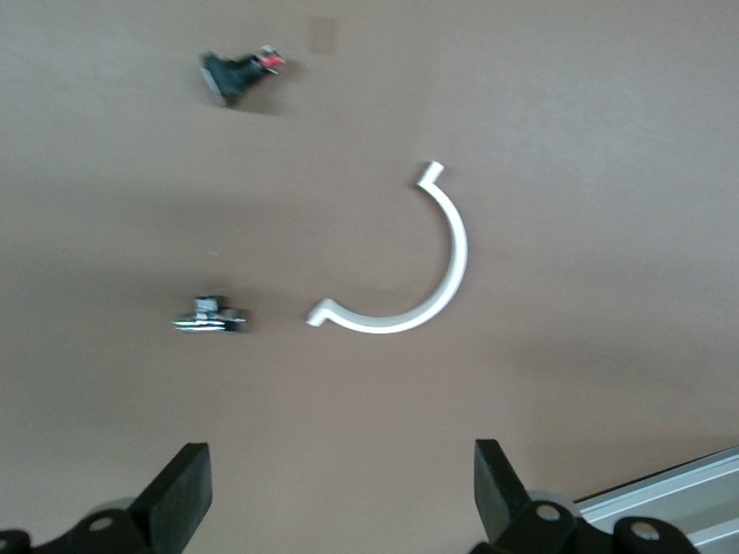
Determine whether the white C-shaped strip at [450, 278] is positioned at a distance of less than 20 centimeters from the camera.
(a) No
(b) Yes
a
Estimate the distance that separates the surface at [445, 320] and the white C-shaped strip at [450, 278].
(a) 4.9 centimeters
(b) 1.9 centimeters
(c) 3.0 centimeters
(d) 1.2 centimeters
a
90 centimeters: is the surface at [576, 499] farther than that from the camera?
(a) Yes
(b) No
b
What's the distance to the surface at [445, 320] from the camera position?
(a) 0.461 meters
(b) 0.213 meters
a
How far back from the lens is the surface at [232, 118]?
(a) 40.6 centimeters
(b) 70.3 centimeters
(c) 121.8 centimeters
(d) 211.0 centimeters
a
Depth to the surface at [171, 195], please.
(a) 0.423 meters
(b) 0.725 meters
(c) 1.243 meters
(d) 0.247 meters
a
